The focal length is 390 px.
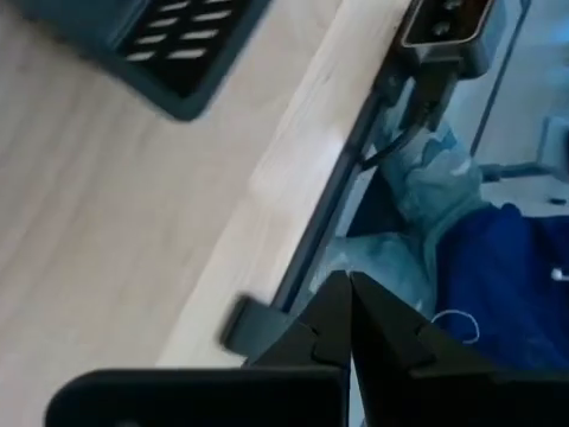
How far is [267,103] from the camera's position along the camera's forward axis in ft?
0.550

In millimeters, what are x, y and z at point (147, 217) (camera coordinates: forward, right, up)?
(142, -49, -2)

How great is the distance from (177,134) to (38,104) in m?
0.043

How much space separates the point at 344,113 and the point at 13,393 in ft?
0.575

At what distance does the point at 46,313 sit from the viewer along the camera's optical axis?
126 millimetres

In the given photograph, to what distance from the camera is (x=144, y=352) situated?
0.148 metres

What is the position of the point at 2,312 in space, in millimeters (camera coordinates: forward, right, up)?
(118, -83, -29)

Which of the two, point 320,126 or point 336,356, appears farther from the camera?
point 320,126

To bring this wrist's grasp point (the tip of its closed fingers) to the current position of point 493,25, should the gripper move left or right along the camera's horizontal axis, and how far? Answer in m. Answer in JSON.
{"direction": "right", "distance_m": 0.092}

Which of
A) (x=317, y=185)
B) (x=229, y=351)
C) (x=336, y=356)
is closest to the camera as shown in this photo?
(x=336, y=356)

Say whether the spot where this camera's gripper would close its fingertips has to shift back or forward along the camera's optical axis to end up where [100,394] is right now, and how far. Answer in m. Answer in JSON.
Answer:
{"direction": "back", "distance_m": 0.071}

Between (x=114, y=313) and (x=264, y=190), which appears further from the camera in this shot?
(x=264, y=190)

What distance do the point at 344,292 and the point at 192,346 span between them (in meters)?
0.096

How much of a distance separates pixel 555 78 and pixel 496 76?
98.6cm

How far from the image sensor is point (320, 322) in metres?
0.073

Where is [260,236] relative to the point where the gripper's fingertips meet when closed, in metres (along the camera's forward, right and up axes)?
(0.067, -0.028, 0.010)

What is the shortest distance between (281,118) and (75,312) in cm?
11.1

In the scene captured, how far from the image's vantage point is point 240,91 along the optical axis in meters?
0.158

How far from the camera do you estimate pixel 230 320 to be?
17.2 cm

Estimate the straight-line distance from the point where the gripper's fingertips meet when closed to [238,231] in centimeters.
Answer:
7.1

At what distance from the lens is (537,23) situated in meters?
2.348

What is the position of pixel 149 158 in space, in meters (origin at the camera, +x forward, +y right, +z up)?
(0.140, -0.047, 0.020)

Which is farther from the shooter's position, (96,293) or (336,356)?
(96,293)

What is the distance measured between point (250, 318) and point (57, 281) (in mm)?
78

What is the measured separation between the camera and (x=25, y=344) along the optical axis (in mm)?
123

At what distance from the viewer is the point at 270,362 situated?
0.059 meters

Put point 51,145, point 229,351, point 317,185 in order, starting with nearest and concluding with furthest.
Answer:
point 51,145 → point 229,351 → point 317,185
